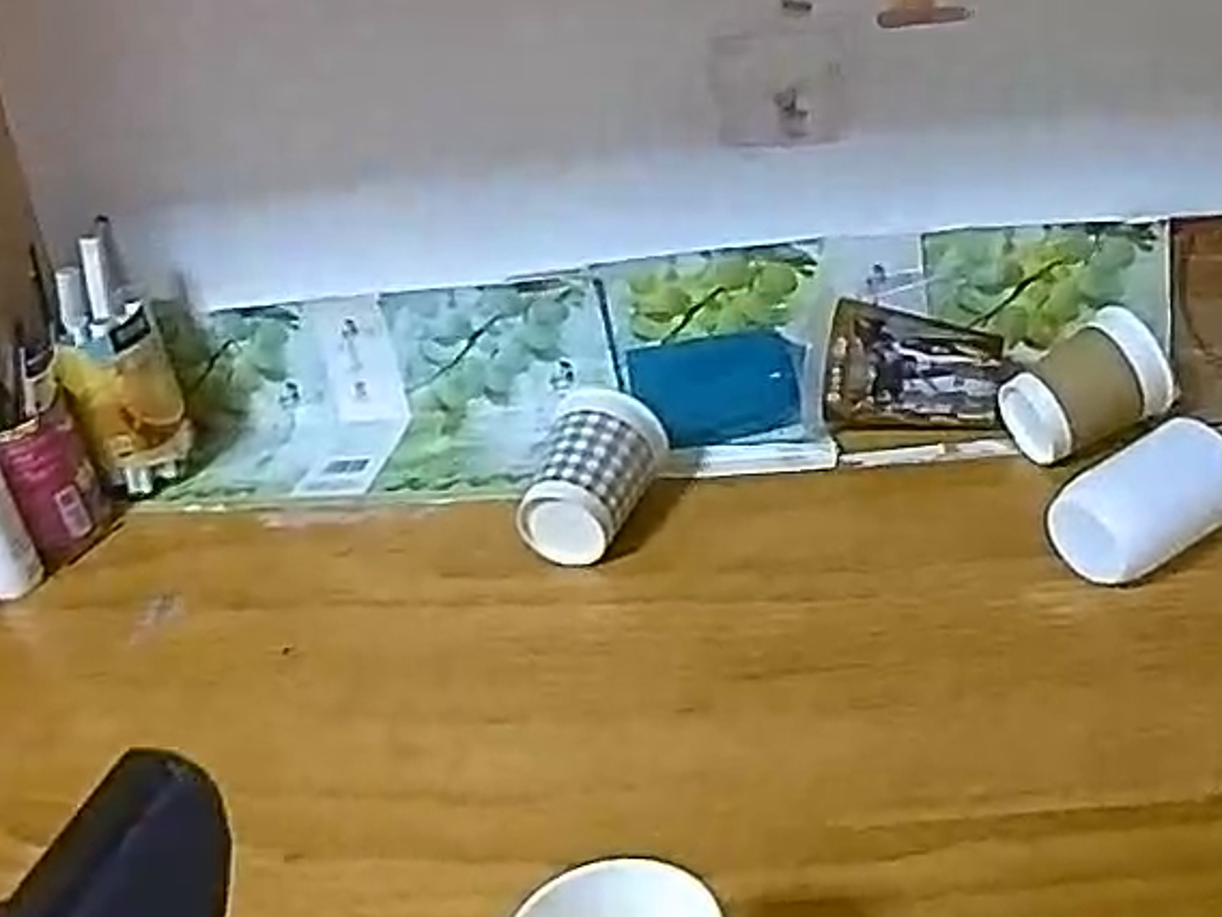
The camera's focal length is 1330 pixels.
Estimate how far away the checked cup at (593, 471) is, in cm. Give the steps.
Real span ~ 10.5 cm
Endpoints: (548, 562), (631, 396)
Span in the image = sqrt((631 - 548)**2 + (562 - 396)**2) = 186 px
Depth = focal length * real span / span in the image = 1330 * 10.5 / 186 = 75.1 cm
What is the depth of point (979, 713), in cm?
58.7
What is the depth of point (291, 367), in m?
0.907
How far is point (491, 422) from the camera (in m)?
0.898
